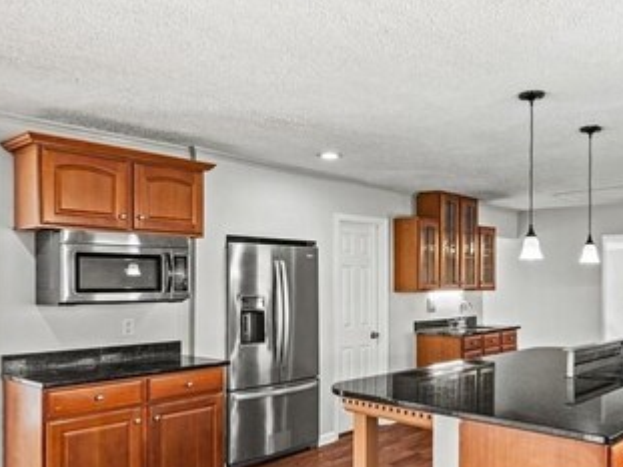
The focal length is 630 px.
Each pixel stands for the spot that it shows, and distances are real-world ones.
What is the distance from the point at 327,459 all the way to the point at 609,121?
3.23m

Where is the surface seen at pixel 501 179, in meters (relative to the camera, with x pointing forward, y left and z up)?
(5.55, -1.73, 0.49)

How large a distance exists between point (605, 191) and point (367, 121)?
350cm

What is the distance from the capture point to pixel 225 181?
193 inches

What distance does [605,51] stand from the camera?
8.01 ft

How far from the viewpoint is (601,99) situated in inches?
120

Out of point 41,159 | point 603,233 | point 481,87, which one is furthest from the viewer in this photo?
point 603,233

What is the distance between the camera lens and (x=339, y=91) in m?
3.19

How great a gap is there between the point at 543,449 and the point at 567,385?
77 cm

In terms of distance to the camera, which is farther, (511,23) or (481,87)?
(481,87)

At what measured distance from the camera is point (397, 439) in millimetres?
5490

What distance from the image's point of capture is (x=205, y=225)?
186 inches

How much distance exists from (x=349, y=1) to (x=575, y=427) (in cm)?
164

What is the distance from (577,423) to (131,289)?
9.46 ft

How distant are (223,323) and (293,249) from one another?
2.73 feet

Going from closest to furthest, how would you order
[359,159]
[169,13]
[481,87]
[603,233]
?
[169,13], [481,87], [359,159], [603,233]

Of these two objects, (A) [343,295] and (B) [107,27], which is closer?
(B) [107,27]

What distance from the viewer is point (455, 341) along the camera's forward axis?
6011 mm

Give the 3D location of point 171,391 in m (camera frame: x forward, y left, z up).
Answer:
(3.83, 0.81, -0.95)

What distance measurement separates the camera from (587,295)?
720 cm

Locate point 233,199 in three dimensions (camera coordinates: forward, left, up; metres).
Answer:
(4.94, 0.56, 0.25)

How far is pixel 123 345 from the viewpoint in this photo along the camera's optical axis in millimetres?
4262

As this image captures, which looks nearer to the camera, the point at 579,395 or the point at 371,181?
the point at 579,395
